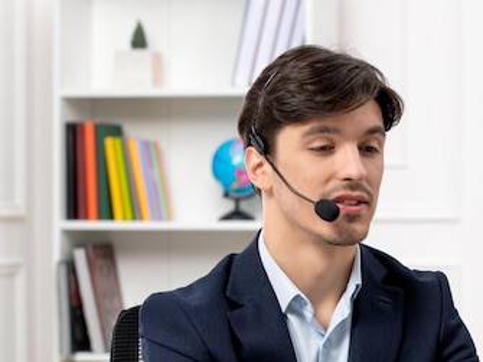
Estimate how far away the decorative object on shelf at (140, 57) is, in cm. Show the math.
Opposite edges: (138, 20), (138, 89)
Real size ≈ 19.3 cm
Apparent size = 89 - 20 = 69 px
Focal length ≈ 1340 px
Distance from the camera = focal length * real size / apparent size = 1340 * 19.3 / 69 = 374.8 cm
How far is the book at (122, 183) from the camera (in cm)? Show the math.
Opposite edges: (116, 136), (130, 220)
Real size ≈ 23.7 cm
Apparent size = sqrt((130 - 116)^2 + (220 - 136)^2) = 85 px
Distance from the camera = focal length * real size / apparent size = 1340 * 23.7 / 85 = 373.6 cm
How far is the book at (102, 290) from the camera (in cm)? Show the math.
Opposite edges: (88, 244), (108, 350)
Real size ≈ 30.5 cm
Apparent size = sqrt((108 - 88)^2 + (350 - 244)^2) = 108 px
Distance from the camera = focal length * real size / apparent size = 1340 * 30.5 / 108 = 378.4 cm
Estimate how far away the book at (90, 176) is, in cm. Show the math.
Opposite edges: (89, 121), (92, 220)
Real size ≈ 27.5 cm
Apparent size = sqrt((92 - 89)^2 + (220 - 121)^2) = 99 px
Distance from the camera = focal length * real size / apparent size = 1340 * 27.5 / 99 = 372.2 cm
